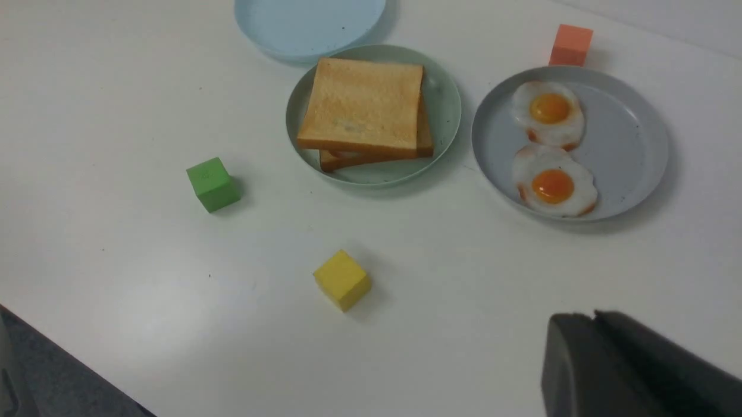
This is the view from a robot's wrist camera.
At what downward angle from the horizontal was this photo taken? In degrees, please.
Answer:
60°
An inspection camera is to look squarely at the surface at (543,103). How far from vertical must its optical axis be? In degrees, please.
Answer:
7°
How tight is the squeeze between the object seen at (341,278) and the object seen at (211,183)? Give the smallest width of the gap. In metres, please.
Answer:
0.131 metres
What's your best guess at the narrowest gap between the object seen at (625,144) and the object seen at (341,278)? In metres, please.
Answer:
0.160 metres
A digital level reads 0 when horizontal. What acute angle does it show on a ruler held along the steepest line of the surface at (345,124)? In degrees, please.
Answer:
4°
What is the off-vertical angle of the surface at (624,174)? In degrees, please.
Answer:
89°
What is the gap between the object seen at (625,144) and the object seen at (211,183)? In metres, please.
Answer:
0.241 metres
